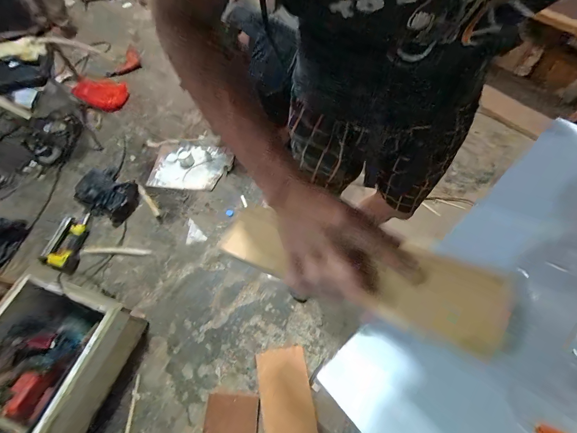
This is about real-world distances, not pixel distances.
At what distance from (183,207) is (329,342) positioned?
90.1cm

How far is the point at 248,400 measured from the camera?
0.964 metres

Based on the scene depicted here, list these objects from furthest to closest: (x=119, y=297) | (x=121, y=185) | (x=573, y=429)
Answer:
(x=121, y=185) > (x=119, y=297) > (x=573, y=429)

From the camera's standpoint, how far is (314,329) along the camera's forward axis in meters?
1.083

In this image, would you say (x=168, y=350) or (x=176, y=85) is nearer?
(x=168, y=350)

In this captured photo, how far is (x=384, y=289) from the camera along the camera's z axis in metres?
0.273

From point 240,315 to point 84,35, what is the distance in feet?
7.179

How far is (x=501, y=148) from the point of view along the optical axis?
151.9cm

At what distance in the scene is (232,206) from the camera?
1392 mm

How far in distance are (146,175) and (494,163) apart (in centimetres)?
184.7

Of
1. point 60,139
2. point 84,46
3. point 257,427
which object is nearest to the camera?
point 257,427

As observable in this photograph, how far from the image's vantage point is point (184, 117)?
1.859 m

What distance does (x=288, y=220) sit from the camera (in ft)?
1.021

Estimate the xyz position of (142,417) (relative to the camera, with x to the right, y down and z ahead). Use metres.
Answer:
(-0.492, 0.675, 0.957)

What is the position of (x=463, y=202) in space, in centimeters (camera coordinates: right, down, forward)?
(87.8, -6.9, 142.4)

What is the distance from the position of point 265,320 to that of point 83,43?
216.3 centimetres

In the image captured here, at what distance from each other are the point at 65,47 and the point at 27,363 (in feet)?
6.043

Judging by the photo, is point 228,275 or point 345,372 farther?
point 228,275

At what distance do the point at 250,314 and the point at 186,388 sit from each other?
1.068 ft

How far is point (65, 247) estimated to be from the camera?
4.185ft

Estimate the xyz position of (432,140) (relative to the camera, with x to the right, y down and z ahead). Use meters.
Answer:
(0.272, -0.143, 0.537)

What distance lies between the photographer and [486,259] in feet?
0.992
